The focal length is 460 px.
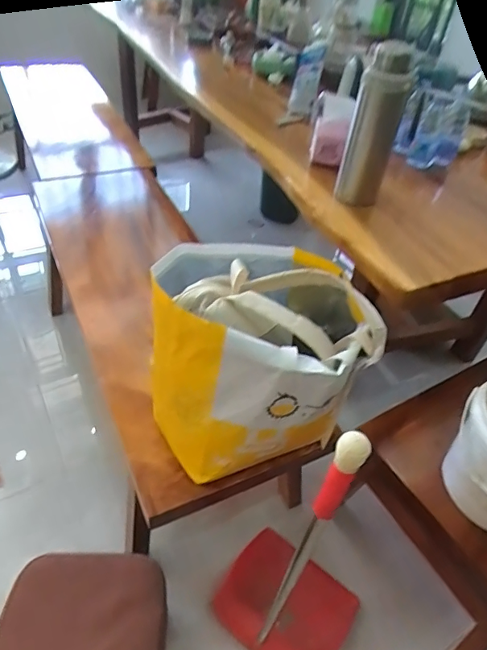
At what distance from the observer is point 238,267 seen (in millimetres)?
732

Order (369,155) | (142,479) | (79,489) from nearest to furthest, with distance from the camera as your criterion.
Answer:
(142,479) → (369,155) → (79,489)

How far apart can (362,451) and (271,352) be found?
23.5cm

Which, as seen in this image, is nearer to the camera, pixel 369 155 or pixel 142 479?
pixel 142 479

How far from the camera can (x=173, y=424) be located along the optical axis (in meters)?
0.748

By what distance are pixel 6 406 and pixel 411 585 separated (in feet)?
4.898

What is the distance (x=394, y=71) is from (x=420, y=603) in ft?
3.744

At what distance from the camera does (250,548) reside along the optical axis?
1100 mm

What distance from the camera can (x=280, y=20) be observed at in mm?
1603

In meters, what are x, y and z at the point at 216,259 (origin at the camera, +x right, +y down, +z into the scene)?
(-0.049, -0.117, 0.837)

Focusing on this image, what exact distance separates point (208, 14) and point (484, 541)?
183.0 cm

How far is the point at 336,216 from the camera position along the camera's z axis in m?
0.923

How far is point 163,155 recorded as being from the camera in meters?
2.668

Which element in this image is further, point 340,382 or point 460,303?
point 460,303

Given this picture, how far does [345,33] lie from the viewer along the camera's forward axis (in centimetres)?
139.8

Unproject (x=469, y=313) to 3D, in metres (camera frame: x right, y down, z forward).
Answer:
(0.760, -0.037, 1.563)

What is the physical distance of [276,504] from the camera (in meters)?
1.246

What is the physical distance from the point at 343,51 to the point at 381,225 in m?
0.806

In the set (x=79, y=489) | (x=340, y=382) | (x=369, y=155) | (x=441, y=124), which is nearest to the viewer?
(x=340, y=382)

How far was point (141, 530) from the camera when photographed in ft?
3.121

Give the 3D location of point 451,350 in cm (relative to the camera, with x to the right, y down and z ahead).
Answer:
(76.0, 9.4, 169.5)

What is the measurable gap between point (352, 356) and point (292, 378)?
105 millimetres

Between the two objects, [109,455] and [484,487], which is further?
[109,455]
